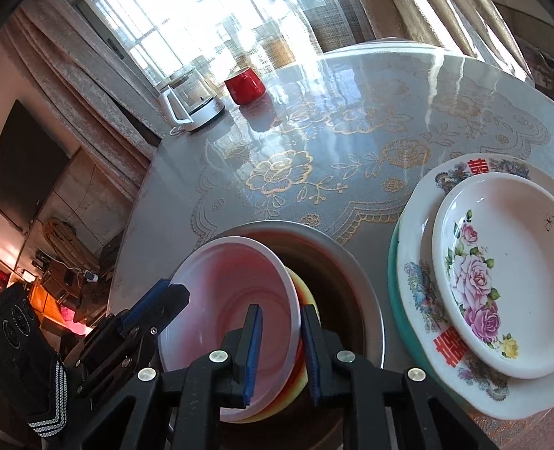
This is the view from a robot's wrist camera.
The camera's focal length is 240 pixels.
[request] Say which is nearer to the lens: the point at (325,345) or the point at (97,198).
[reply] point at (325,345)
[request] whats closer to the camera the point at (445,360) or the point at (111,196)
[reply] point at (445,360)
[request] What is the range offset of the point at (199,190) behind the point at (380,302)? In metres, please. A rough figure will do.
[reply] 0.21
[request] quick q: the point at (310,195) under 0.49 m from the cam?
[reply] yes
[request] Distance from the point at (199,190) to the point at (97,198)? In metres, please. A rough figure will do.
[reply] 1.31
